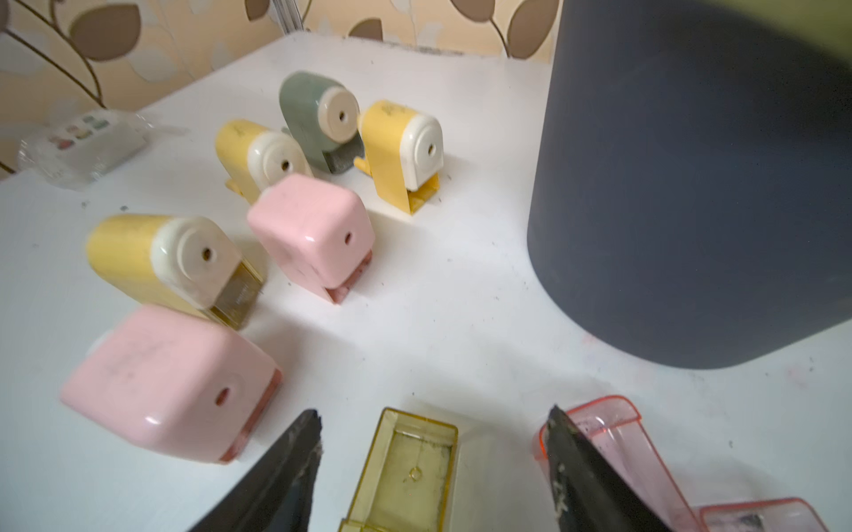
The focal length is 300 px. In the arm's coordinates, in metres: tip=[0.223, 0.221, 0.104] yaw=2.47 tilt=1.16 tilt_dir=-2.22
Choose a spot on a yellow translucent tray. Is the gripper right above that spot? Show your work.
Yellow translucent tray: at (415, 470)
Going straight down, the gripper lands at: (446, 472)
Error right in the picture ≈ -0.018 m
Error up in the picture ≈ 0.002 m
Picture right, in the arm's axes = (cos(yaw), sin(yaw)) = (cos(2.47), sin(2.47)) = (-0.783, 0.622)
Picture up, in the arm's axes = (-sin(yaw), cos(yaw)) = (-0.622, -0.783)
Move = error right · picture right + error up · picture up = -0.018 · (-0.783, 0.622) + 0.002 · (-0.622, -0.783) = (0.013, -0.013) m
Goal = tip + move = (0.223, 0.221) + (0.013, -0.013) = (0.236, 0.208) m
Distance to move = √(0.013² + (-0.013)²) = 0.018 m
Lined up (within 0.02 m)? 0.018 < 0.02, so yes
